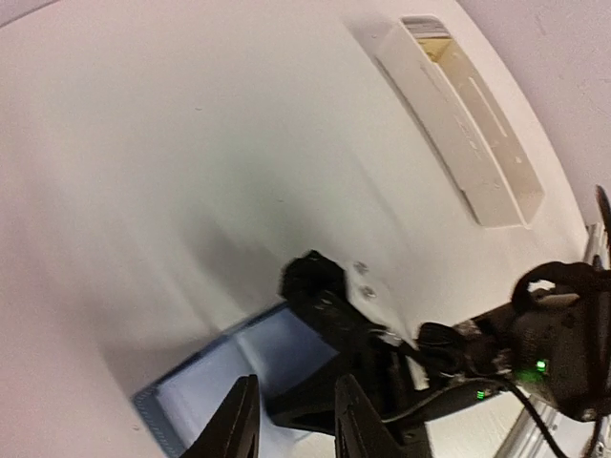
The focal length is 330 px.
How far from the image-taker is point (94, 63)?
0.709 ft

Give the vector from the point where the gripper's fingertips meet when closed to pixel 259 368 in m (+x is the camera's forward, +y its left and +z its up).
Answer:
(0.123, 0.026, -0.051)

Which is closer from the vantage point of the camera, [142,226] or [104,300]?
[104,300]

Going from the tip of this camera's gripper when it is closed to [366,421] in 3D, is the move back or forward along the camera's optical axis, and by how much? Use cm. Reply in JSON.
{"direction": "back", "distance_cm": 2.6}

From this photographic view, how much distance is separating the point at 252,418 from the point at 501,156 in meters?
0.398

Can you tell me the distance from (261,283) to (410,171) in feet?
0.610

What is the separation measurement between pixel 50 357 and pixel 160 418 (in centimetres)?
8.7

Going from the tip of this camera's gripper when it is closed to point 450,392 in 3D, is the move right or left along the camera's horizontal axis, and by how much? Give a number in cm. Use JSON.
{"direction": "right", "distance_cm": 8.2}

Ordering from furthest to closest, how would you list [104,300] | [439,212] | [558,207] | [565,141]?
[565,141] > [558,207] > [439,212] > [104,300]

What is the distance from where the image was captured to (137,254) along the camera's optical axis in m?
0.204

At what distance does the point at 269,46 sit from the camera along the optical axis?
0.282 metres

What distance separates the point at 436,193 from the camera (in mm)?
318

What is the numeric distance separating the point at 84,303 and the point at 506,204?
1.291ft

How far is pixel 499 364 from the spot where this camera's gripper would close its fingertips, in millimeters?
115

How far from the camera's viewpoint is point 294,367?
22.5cm

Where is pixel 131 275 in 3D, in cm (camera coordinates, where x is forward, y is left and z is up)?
(19.9, 11.2, -3.5)

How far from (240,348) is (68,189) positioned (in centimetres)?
16.8

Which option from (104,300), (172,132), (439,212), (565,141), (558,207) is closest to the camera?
(104,300)

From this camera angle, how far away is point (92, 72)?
0.214m

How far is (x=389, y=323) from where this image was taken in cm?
14.4

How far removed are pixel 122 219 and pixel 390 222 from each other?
22.1 cm

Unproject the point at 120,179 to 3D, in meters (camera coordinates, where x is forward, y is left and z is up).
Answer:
(0.209, 0.126, 0.031)

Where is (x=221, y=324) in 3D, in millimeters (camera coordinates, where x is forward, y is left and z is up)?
(214, 52, -70)

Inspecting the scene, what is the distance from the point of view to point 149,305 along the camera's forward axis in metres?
0.199

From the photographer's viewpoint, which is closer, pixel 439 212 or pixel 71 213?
pixel 71 213

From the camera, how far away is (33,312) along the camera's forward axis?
166 millimetres

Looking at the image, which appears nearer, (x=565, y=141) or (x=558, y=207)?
(x=558, y=207)
